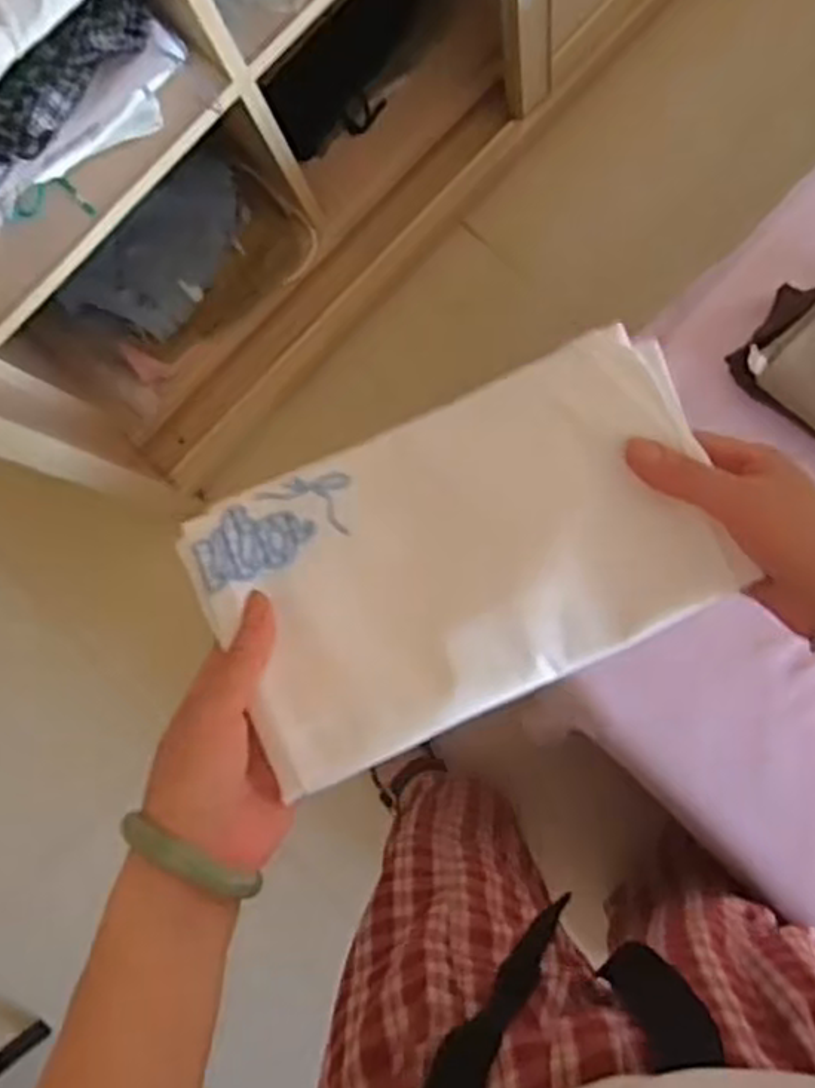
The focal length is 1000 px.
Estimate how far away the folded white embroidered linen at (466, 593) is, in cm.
47.7
